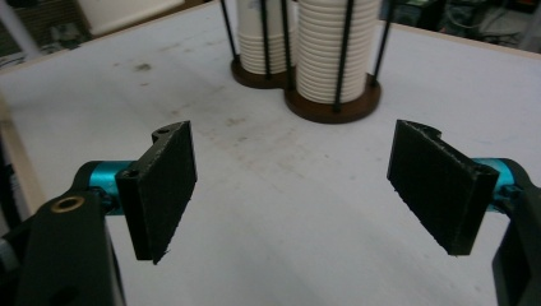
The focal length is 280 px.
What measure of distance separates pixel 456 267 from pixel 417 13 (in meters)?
1.75

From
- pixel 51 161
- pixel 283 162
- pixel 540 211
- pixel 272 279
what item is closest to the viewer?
pixel 540 211

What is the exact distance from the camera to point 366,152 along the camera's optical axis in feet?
0.81

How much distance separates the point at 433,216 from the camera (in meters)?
0.08

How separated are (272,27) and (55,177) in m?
0.26

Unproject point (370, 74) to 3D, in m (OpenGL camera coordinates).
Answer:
(0.115, 0.089, -0.316)

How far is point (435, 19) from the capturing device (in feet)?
5.10

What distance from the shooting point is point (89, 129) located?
304 millimetres

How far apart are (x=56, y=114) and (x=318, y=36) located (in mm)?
319

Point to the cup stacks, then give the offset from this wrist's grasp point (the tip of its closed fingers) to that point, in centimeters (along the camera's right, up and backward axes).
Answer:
(334, 51), offset (4.8, 9.5, -13.0)

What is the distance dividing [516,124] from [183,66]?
1.295 ft

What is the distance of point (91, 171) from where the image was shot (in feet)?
0.27

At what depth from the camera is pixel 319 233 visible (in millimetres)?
192

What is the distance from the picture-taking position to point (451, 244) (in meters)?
0.08

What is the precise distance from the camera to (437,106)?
0.29m

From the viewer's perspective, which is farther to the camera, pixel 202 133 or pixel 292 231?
pixel 202 133

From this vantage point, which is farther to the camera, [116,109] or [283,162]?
[116,109]

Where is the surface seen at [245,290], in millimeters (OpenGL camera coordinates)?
(-15, -84, -169)
